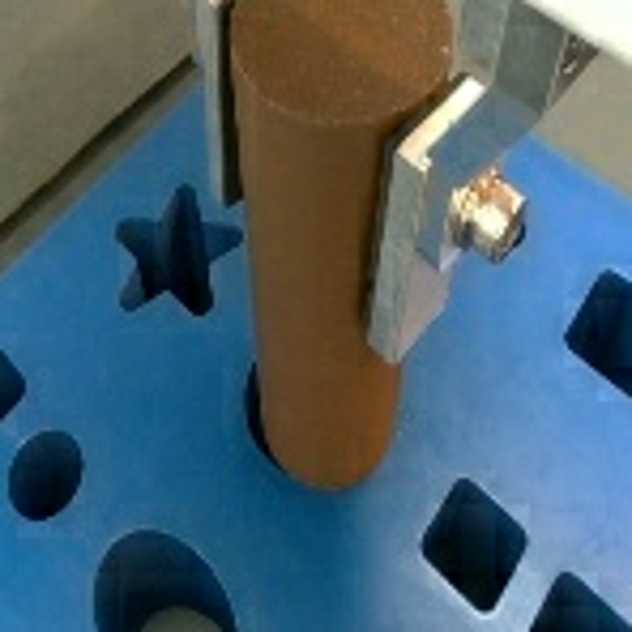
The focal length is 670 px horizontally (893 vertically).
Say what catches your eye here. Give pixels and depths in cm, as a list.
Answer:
- blue block (2, 506): 18.9 cm
- brown cylinder peg (326, 215): 12.7 cm

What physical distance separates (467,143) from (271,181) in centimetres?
3.7

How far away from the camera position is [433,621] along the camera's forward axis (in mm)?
175

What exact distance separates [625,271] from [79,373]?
18.2 centimetres

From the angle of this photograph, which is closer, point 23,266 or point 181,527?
point 181,527

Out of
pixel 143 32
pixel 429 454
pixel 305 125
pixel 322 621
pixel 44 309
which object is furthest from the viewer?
pixel 143 32

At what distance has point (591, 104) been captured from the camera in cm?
35.1

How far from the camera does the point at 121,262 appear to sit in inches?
9.08

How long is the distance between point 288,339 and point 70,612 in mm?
85

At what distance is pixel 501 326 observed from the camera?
21.9 cm

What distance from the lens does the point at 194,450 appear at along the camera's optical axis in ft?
0.649

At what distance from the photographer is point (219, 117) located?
0.470 feet

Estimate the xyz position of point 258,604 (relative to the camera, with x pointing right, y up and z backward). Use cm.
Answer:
(-1.6, -5.9, -17.7)

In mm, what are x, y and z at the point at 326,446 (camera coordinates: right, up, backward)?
(3, -26, -176)

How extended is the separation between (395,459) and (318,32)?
10.3cm

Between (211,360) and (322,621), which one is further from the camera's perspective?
(211,360)

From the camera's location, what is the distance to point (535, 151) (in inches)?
10.07

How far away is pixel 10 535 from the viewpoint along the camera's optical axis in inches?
7.26
